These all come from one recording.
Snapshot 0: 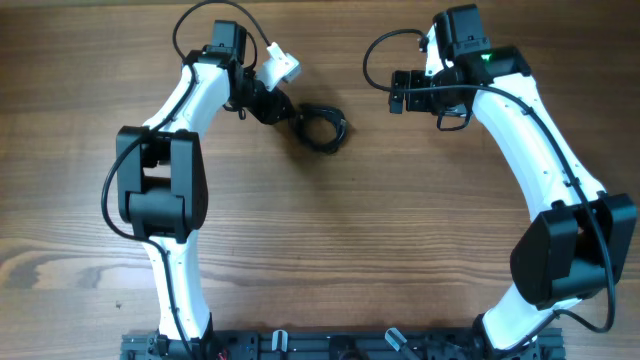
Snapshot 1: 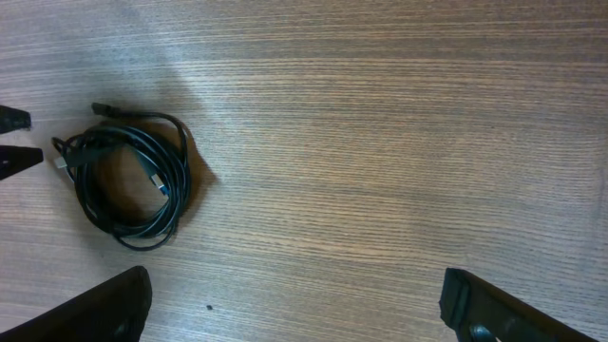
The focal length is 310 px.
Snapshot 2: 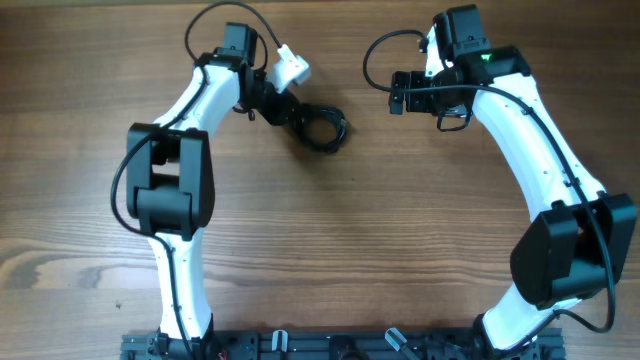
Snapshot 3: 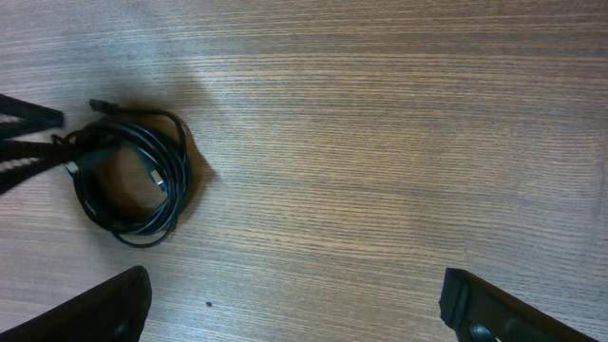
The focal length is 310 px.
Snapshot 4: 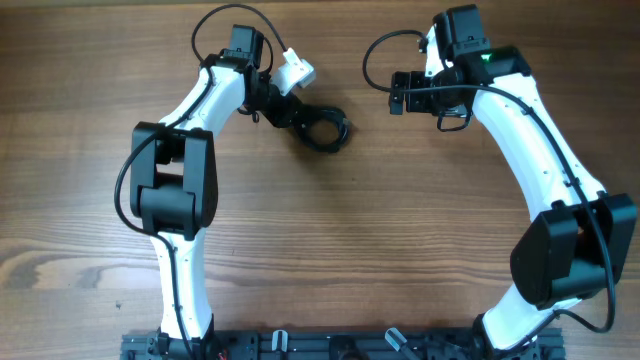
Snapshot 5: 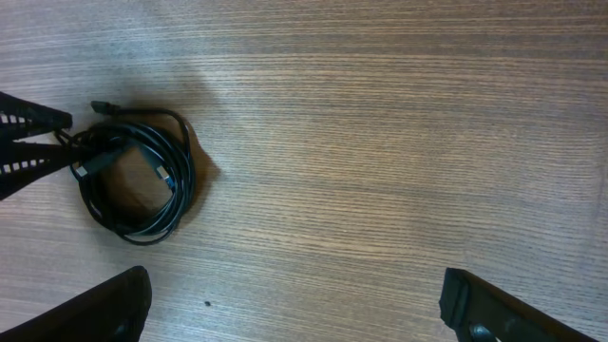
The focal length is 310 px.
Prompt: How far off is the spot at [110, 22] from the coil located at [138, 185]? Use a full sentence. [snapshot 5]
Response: As the crow flies, the coil located at [138, 185] to the spot at [110, 22] is 14.2 cm.

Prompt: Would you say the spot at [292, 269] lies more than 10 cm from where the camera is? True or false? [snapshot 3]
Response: True

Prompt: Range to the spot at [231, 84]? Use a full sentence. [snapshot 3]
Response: The distance from the camera to the spot at [231, 84] is 24.4 cm.

